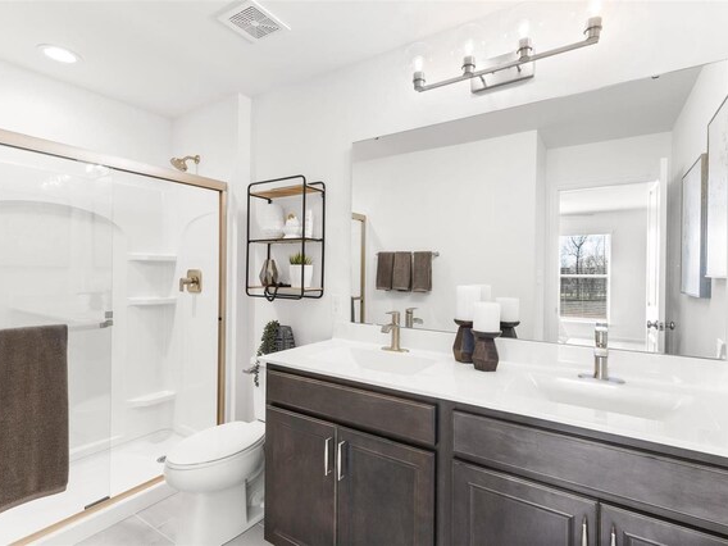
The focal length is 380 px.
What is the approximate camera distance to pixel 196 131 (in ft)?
9.15

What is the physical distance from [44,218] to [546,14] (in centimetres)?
233

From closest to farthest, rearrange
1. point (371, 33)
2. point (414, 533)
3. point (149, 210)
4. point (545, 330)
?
point (414, 533) < point (545, 330) < point (371, 33) < point (149, 210)

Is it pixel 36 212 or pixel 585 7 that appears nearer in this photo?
pixel 585 7

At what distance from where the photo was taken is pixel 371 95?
6.53ft

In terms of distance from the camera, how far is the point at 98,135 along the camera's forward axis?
8.45 ft

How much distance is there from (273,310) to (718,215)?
2158 mm

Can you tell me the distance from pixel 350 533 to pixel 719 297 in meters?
1.50

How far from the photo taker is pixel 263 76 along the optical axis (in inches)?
88.7

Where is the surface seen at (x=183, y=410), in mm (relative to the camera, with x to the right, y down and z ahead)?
(-1278, 980, 2705)

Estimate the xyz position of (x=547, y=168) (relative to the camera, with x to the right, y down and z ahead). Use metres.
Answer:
(0.76, -0.43, 1.53)

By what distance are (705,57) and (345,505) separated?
6.52ft

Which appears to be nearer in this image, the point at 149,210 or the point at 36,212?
the point at 36,212

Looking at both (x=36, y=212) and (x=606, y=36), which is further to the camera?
(x=36, y=212)

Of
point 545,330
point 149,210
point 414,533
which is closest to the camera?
point 414,533

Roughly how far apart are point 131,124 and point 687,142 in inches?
127

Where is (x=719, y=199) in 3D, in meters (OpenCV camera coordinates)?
(1.18, -0.24, 1.22)

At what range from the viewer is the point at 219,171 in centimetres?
261

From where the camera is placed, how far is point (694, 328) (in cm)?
126

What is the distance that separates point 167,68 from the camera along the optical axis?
2219 mm

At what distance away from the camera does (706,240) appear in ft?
4.11

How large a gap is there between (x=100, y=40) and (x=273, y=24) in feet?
3.10

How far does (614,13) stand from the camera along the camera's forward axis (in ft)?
4.49
